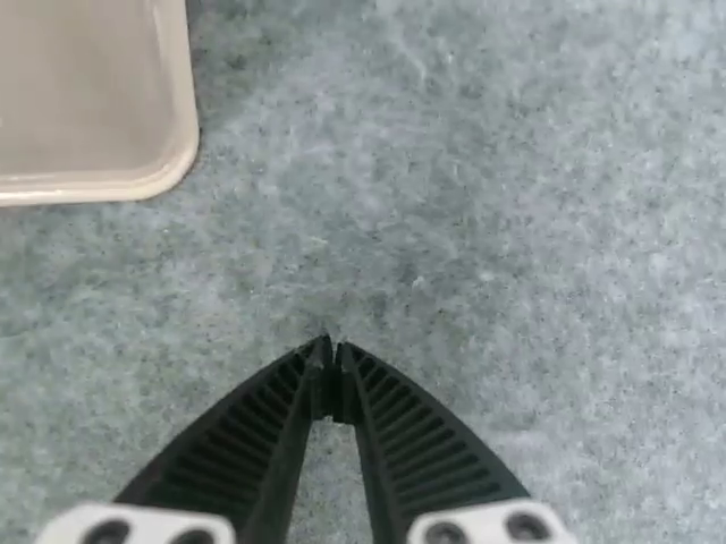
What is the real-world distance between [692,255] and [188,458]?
0.17 meters

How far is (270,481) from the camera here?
8.5 cm

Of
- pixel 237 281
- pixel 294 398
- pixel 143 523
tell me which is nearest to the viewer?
pixel 143 523

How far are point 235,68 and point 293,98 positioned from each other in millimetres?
18

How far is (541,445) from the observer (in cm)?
15.6

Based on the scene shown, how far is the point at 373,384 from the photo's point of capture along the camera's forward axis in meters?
0.12

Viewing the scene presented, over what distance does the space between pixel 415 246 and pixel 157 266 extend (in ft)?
0.24

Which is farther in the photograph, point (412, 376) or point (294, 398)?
point (412, 376)

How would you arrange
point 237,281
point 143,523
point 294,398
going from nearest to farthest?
1. point 143,523
2. point 294,398
3. point 237,281

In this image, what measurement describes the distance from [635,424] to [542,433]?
0.105 feet

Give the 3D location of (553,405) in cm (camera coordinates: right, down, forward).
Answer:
(6.0, 4.2, 15.8)

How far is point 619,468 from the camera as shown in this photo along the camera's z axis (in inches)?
6.34

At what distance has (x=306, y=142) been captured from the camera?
0.482ft

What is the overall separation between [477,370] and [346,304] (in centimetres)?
4.4

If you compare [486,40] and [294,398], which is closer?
[294,398]

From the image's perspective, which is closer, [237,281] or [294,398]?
[294,398]

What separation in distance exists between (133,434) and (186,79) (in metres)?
0.10

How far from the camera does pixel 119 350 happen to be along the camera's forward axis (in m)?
0.13

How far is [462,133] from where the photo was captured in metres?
0.16

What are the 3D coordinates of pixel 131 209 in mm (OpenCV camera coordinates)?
(-60, -15, 138)

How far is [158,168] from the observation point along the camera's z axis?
0.446ft

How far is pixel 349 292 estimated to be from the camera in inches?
5.79

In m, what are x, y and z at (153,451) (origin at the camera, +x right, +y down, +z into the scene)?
(-0.053, 0.048, 0.135)
